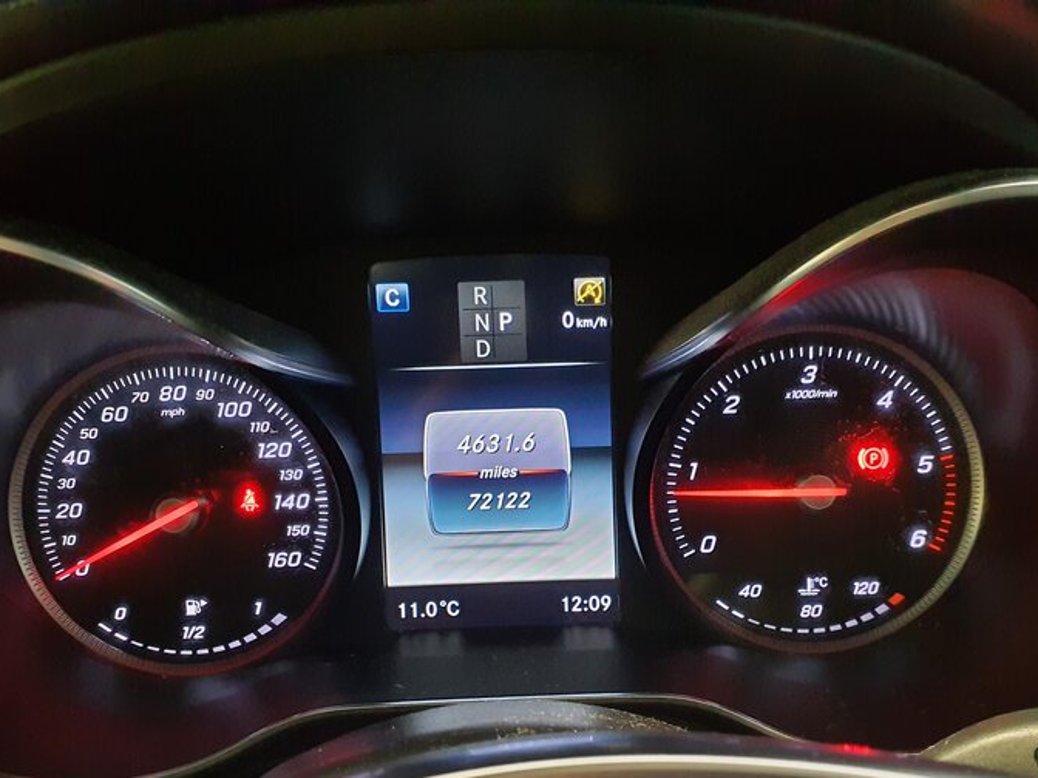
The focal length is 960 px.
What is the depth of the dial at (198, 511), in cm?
30.7
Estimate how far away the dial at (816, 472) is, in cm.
30.8
